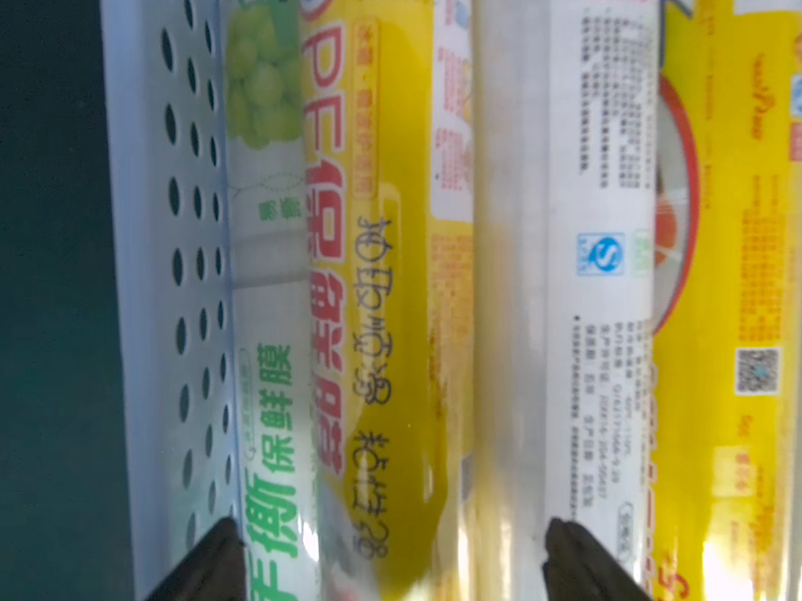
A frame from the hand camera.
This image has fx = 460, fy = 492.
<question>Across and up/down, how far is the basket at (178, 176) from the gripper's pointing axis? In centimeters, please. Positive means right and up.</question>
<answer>[-5.2, 6.2]</answer>
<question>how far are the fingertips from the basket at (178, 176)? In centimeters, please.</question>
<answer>9.2</answer>
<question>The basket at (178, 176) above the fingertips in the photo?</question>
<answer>yes</answer>
